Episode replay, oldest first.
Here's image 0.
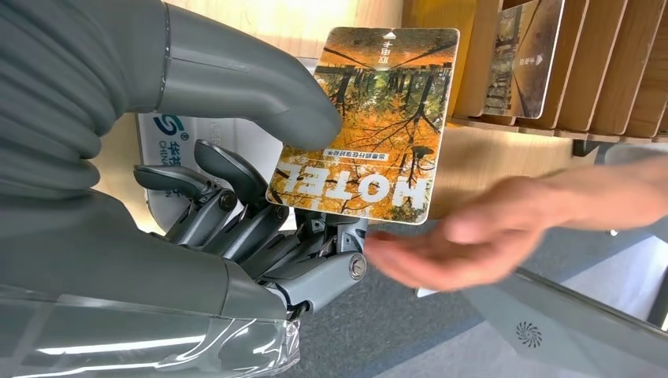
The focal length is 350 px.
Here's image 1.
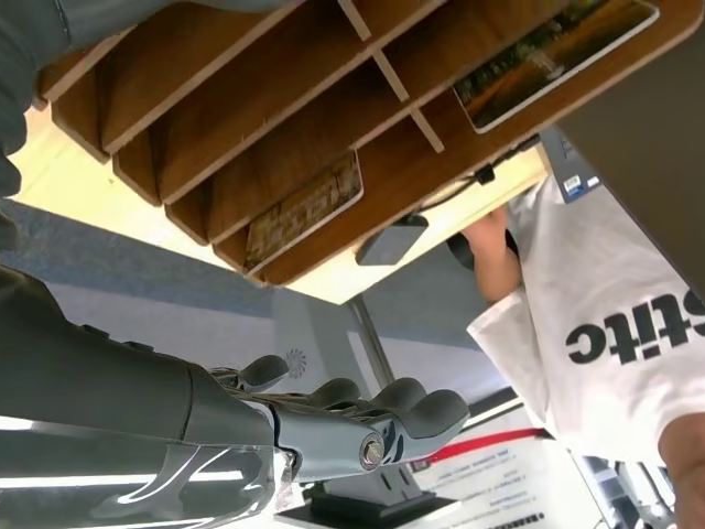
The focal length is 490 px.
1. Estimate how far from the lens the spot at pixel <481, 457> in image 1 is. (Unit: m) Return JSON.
{"result_m": 7.07}
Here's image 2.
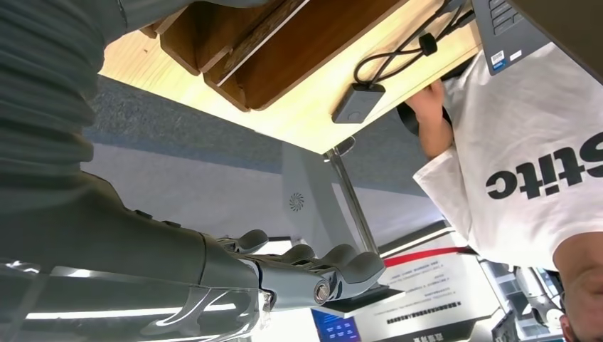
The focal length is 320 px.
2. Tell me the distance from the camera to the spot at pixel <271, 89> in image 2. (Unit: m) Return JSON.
{"result_m": 0.18}
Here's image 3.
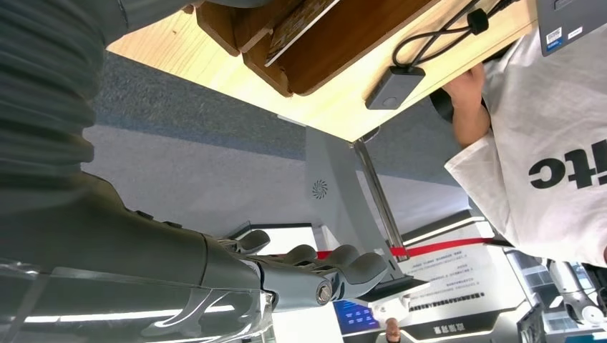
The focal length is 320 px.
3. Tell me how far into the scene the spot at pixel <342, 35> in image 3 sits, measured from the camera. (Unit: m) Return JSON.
{"result_m": 0.15}
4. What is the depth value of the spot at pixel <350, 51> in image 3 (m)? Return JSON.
{"result_m": 0.15}
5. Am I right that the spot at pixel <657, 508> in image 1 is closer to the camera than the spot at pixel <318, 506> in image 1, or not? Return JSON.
{"result": false}
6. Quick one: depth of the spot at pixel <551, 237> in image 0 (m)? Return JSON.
{"result_m": 2.03}
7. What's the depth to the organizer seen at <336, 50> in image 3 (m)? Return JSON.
{"result_m": 0.15}
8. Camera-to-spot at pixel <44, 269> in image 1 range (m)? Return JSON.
{"result_m": 1.51}
